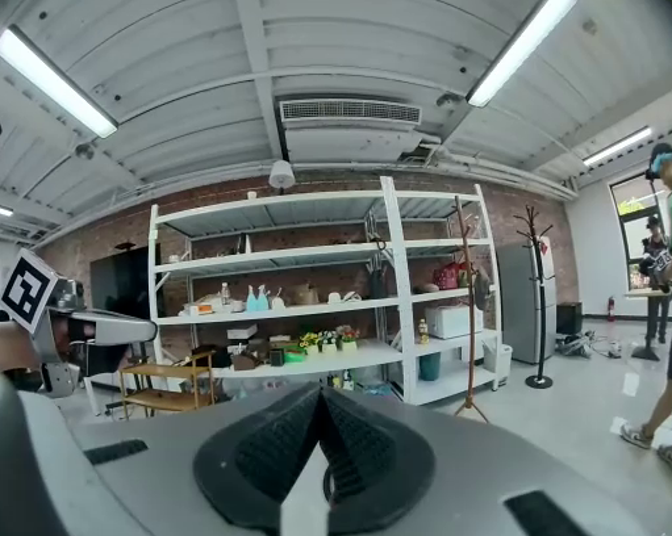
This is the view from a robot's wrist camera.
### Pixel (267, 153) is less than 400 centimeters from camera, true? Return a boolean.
true

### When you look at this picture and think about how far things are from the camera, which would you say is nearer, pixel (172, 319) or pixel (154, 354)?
The closer one is pixel (172, 319).

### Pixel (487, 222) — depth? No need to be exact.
Depth: 163 centimeters.

